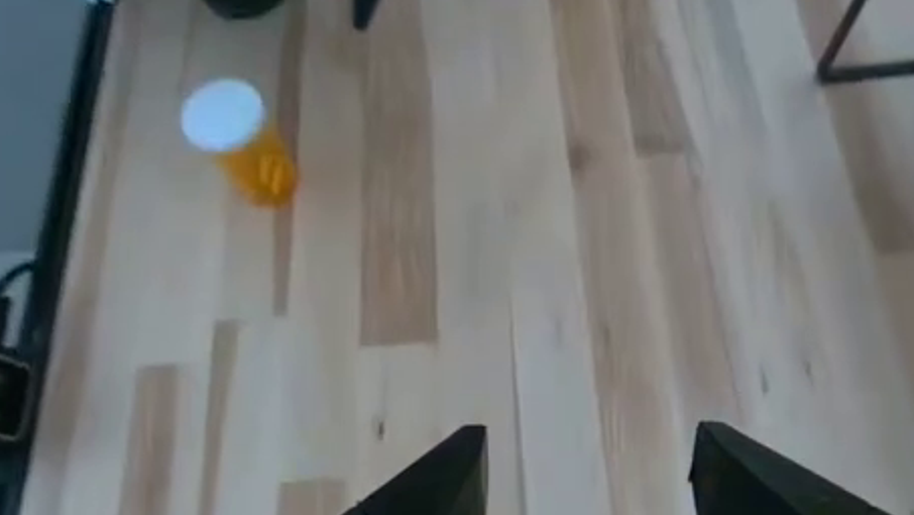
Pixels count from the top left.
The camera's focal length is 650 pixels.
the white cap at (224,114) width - 1.9 in
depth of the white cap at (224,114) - 14.3 in
